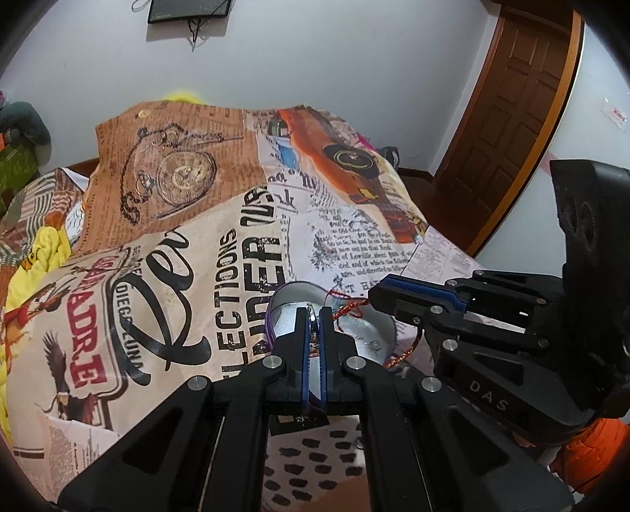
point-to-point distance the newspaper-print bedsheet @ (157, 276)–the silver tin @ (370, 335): 8 in.
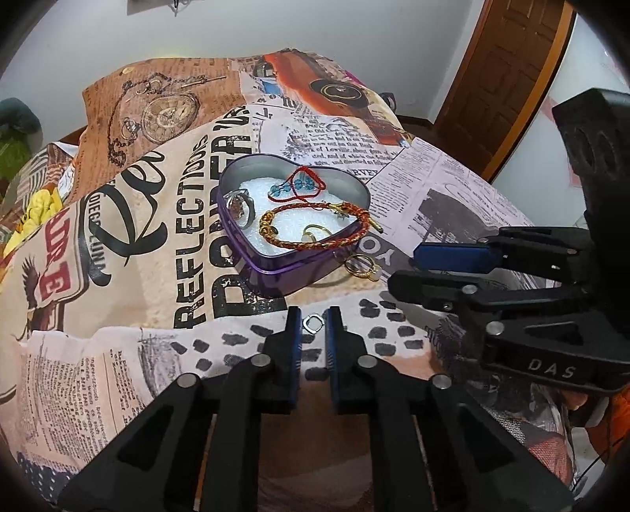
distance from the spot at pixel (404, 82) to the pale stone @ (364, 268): 77 in.
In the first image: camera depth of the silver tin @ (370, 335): 7 in.
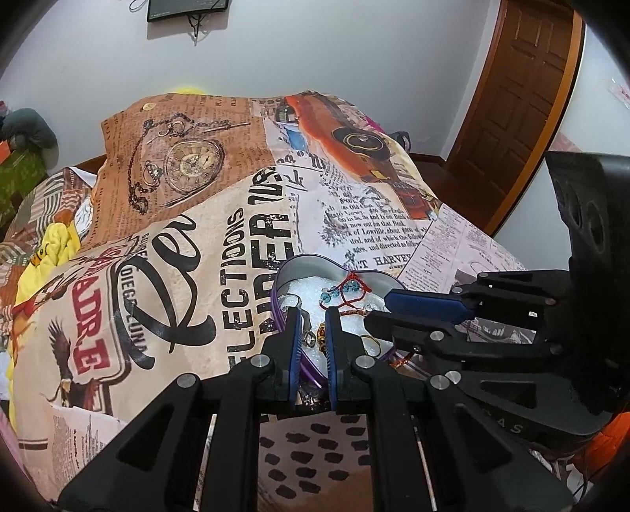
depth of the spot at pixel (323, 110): 24 in.
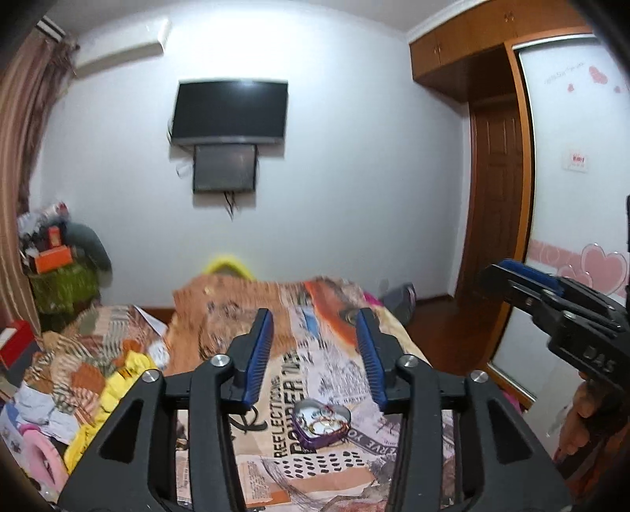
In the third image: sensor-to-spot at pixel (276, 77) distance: 42 in.
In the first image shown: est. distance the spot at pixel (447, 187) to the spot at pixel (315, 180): 76 in.
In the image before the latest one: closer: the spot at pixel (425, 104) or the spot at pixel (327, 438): The spot at pixel (327, 438).
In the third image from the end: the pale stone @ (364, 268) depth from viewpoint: 6 in.
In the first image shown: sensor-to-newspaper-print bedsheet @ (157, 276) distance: 8 in.
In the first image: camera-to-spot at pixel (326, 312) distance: 5 in.
